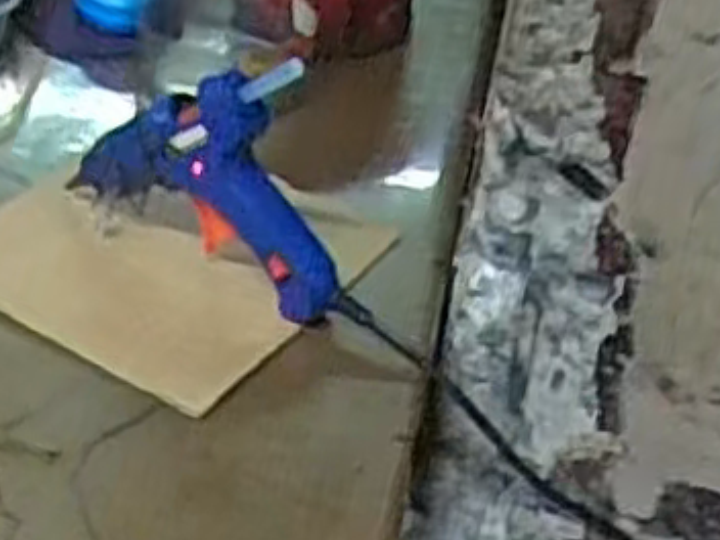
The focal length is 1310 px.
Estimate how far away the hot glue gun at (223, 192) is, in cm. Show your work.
Edge pixels: (68, 184), (337, 307)
Real span ~ 12.6 cm
Span in pixels = sqrt((337 - 68)**2 + (307 - 184)**2) = 296 px
Depth = focal length * real span / span in pixels = 1310 * 12.6 / 296 = 55.8 cm
